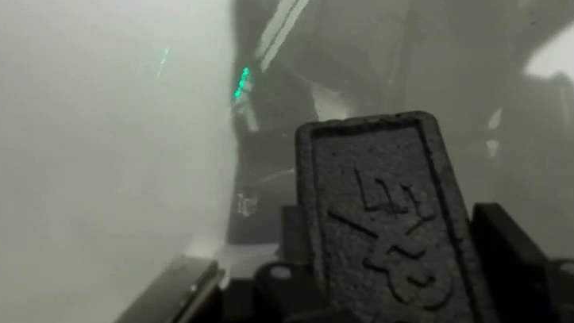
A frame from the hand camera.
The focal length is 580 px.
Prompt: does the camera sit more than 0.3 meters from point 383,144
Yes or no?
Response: No

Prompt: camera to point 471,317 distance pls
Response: Roughly 14.1 centimeters

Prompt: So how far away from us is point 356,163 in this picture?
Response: Roughly 17.5 centimeters

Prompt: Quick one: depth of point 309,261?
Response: Roughly 13.1 centimeters

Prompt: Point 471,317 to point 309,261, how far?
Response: Roughly 4.4 centimeters

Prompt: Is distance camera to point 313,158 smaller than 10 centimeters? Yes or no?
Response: No

